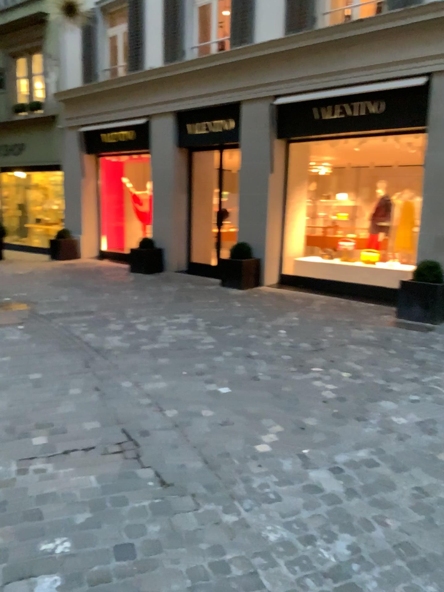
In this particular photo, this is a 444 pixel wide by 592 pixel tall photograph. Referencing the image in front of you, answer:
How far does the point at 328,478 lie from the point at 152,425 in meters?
1.13

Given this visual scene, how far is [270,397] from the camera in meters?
3.55

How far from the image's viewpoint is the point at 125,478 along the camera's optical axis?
8.02ft

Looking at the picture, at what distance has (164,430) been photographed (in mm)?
3010

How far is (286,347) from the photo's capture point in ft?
15.9

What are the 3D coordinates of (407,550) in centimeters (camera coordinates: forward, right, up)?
(198, 74, -105)

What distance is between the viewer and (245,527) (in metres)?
2.10

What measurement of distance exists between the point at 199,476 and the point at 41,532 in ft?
2.57

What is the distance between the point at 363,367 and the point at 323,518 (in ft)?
7.35

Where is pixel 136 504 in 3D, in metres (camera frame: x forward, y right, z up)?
(2.24, -0.38, -0.97)

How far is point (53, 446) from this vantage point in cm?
274

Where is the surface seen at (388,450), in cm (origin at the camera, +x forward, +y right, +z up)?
(278, 94, -91)

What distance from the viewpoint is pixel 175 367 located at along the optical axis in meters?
4.19

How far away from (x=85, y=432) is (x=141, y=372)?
114 centimetres

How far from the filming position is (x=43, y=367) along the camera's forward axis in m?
4.06

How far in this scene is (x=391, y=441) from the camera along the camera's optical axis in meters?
2.90

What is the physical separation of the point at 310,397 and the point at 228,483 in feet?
4.21
